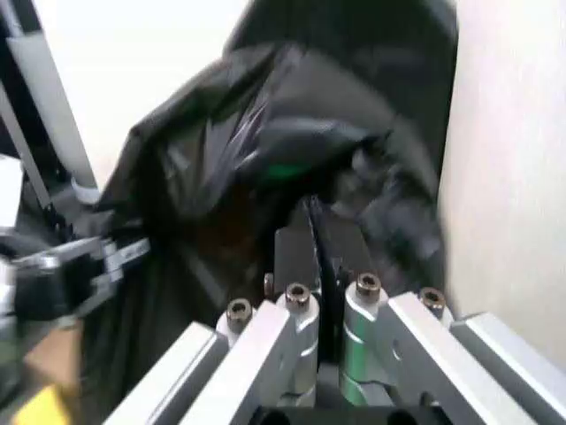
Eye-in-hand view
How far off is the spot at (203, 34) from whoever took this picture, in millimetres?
About 452 millimetres.
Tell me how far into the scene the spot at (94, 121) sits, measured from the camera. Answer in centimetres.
About 62.6 centimetres.
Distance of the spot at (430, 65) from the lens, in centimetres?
About 31.8 centimetres.
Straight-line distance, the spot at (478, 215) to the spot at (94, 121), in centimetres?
About 74.1 centimetres.
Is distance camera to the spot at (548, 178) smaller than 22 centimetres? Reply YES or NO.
NO.
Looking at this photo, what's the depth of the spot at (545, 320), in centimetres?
About 42.2 centimetres.
